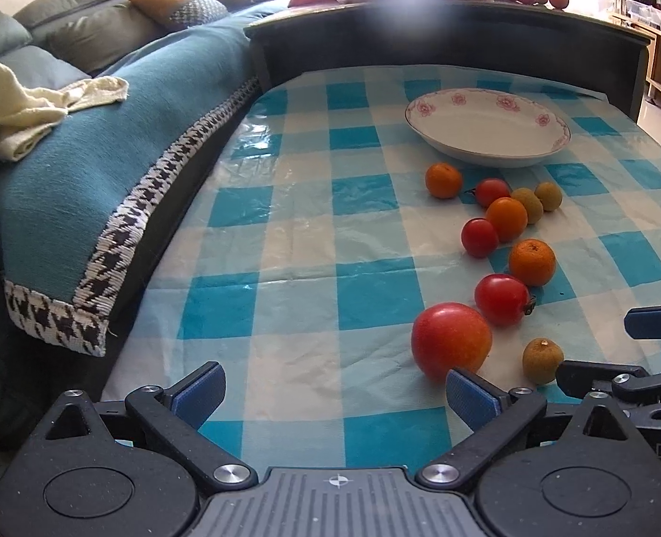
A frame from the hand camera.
(1) Say whether the surface at (190,241) is located less than 20cm from the camera that shot this.
Solution: nope
(2) Say whether the surface at (516,62) is located less than 20cm from the camera that shot this.
Solution: nope
(3) Say whether the surface at (122,409) is located less than 20cm from the camera that shot this.
Solution: yep
(4) Say whether the surface at (250,423) is located less than 7.9cm from the camera that shot this.
Solution: nope
(5) Say whether the surface at (495,476) is located less than 2.5cm from the camera that shot this.
Solution: nope
(6) Say whether the surface at (391,308) is located less than 9cm from the camera that shot this.
Solution: nope
